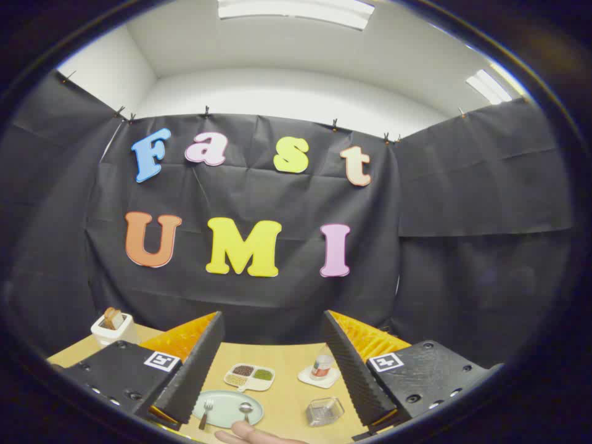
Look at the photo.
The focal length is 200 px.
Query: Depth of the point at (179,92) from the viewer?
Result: 36.7 inches
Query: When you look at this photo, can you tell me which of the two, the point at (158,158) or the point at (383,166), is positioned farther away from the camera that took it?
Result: The point at (383,166)
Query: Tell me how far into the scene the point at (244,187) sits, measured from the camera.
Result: 36.6 inches
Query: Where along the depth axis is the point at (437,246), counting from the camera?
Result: 32.2 inches
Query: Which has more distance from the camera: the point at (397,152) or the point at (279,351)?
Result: The point at (397,152)
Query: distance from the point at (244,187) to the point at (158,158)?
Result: 20.5 inches
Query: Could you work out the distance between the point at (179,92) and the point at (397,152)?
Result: 63.8 inches
